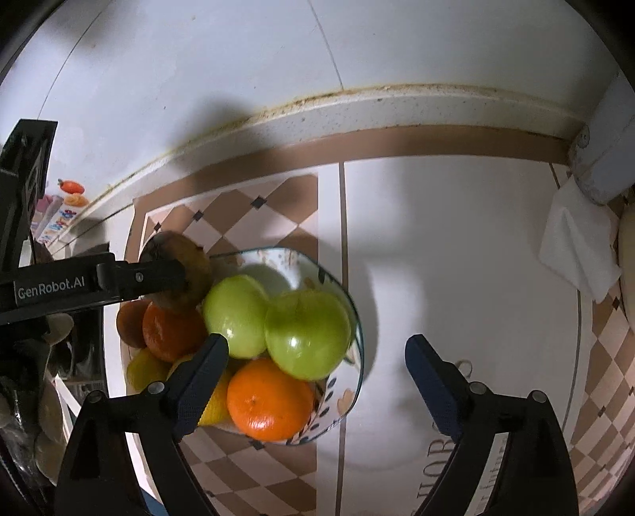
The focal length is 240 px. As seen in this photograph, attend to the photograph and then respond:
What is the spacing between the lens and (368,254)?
19.0cm

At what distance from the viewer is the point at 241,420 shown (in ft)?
0.451

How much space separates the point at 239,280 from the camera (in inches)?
6.56

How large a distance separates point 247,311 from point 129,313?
0.151 meters

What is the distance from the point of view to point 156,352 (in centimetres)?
17.8

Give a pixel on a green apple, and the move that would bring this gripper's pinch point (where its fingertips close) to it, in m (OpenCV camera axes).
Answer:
(308, 334), offset (-0.005, -0.002, 0.001)

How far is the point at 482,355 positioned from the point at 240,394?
179 mm

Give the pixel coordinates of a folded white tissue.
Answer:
(576, 254)

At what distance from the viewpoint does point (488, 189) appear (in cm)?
16.6

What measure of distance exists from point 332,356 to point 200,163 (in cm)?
25.9

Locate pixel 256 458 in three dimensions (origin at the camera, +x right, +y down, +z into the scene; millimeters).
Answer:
(-60, 189, 188)

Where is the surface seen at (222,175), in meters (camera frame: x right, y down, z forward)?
(-0.108, -0.109, 0.254)

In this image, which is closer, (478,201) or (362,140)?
(478,201)

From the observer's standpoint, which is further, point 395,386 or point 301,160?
point 301,160

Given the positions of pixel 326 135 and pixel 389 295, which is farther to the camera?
pixel 326 135

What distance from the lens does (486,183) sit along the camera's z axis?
16.7 centimetres

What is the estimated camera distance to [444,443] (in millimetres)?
143

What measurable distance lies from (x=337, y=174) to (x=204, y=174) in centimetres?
16.9

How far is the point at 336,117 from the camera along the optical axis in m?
0.192
